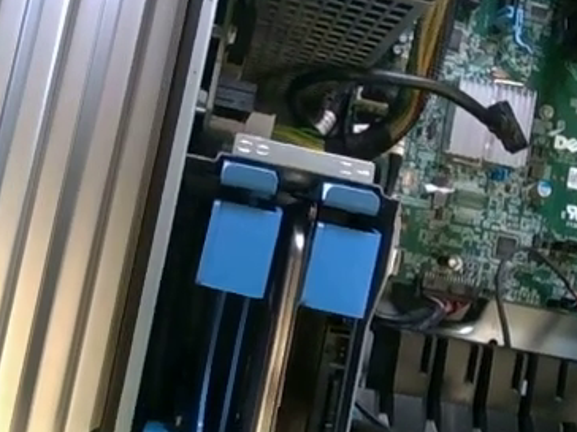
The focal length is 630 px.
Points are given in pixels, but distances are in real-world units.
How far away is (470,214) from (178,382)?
0.196m

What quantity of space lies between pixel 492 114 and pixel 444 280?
4.08 inches

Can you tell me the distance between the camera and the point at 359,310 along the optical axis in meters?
0.193

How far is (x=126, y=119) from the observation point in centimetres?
34.4

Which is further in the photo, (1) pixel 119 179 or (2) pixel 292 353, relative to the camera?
(1) pixel 119 179

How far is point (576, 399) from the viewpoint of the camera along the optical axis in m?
0.269

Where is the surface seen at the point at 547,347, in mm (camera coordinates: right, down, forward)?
(150, 77, 367)

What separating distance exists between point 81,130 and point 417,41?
0.186m

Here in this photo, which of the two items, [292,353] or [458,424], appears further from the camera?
[458,424]

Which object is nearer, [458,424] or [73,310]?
[458,424]

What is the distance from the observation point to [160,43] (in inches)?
13.75

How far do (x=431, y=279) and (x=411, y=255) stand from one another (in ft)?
0.054

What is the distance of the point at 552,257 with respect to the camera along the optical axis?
0.352 metres

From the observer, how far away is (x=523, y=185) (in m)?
0.352

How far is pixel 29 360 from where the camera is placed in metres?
0.328

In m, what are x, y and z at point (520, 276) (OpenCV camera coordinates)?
(0.128, 0.033, 0.349)

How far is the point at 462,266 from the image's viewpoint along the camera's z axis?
1.125 ft
